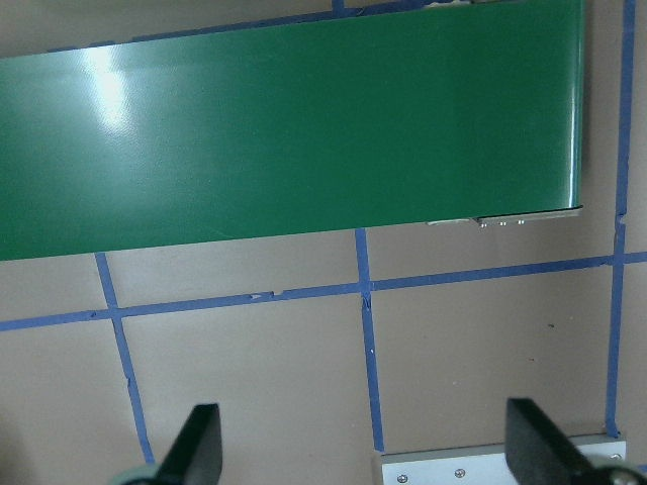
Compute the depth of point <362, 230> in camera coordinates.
43.6cm or so.
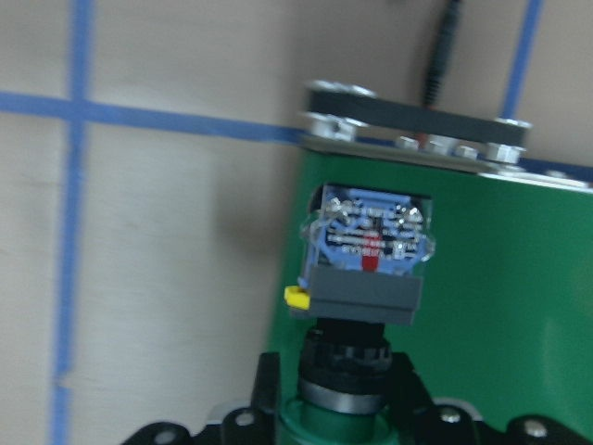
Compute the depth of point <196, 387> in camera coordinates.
26.5cm or so.
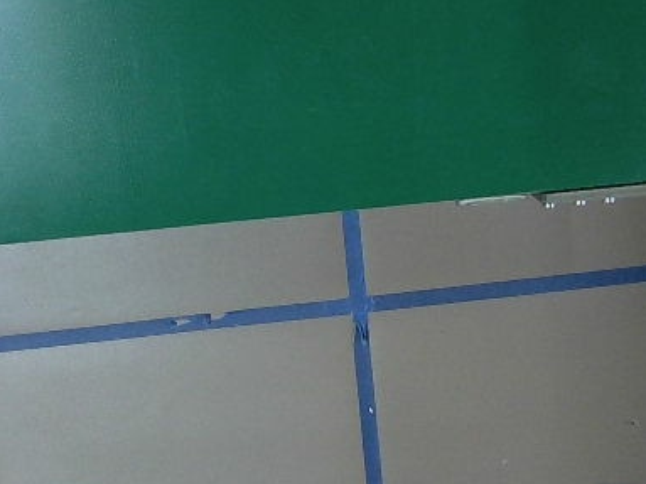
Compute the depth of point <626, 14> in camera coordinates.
35.4cm or so.
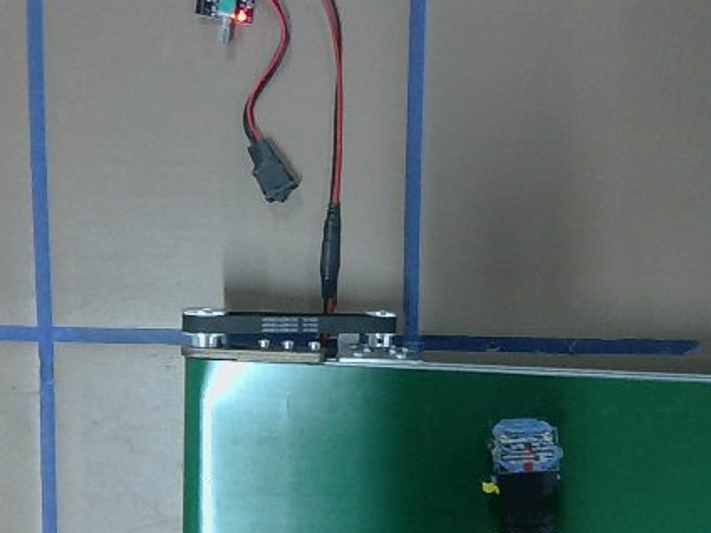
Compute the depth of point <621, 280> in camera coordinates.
49.8cm or so.
